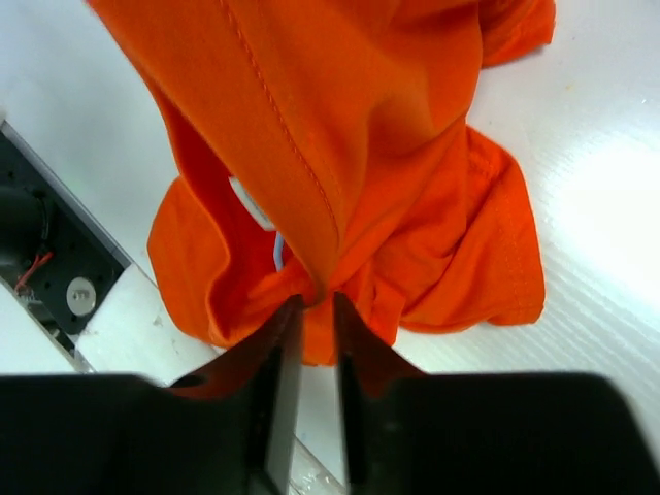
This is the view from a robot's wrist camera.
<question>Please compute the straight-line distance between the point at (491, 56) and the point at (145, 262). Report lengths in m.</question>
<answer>0.270 metres</answer>
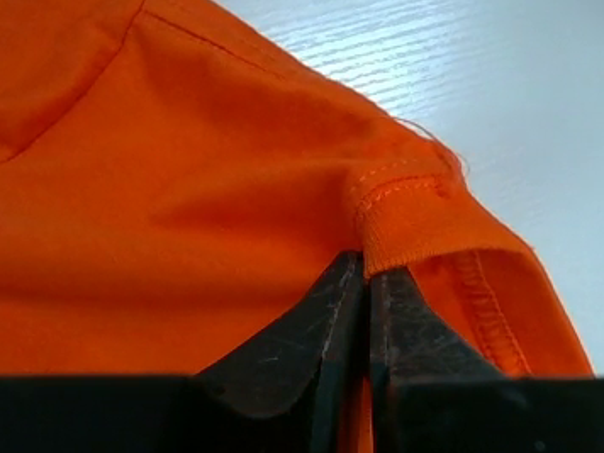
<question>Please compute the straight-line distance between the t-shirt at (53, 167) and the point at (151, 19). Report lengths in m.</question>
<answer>0.051 metres</answer>
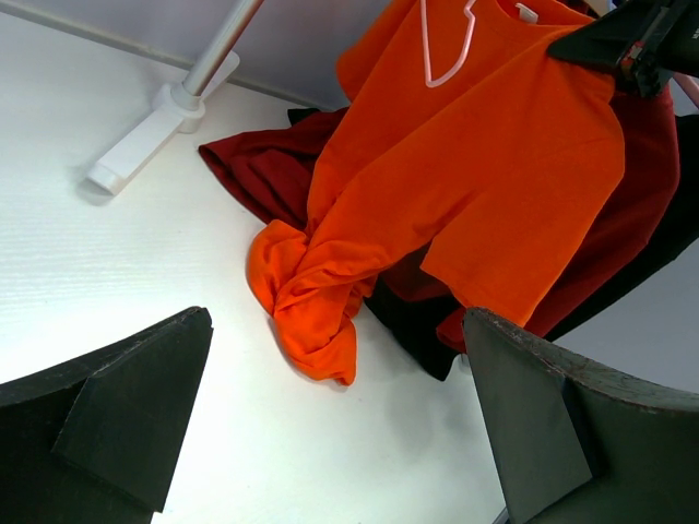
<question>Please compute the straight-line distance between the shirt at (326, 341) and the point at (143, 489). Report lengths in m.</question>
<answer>0.364 metres</answer>
